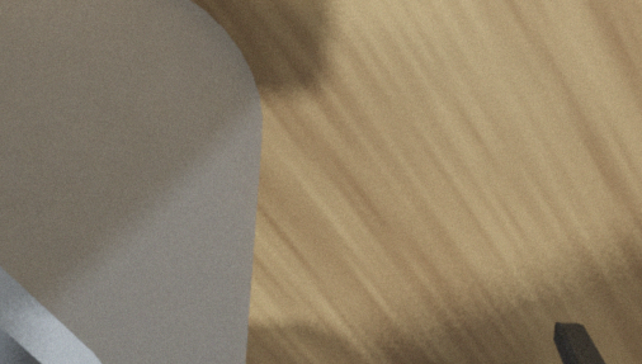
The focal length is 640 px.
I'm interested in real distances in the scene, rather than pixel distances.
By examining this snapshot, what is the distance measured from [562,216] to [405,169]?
0.137ft

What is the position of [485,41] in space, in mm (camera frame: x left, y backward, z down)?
(-36, -140, -31)

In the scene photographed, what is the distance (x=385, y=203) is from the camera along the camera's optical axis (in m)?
0.157

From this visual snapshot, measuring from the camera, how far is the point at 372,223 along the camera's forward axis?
16.0 cm

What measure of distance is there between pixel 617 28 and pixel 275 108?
7.8 cm

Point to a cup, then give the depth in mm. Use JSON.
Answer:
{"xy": [52, 228], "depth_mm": 43}

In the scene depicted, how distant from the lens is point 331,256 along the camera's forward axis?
16.4 centimetres

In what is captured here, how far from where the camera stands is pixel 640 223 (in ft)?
0.509

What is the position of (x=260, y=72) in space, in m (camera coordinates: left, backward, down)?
(0.013, -0.146, -0.024)

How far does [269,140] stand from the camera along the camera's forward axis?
153 millimetres

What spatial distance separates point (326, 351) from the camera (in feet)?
0.579

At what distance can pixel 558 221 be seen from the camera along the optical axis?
0.156m

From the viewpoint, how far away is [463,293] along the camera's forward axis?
0.166 metres
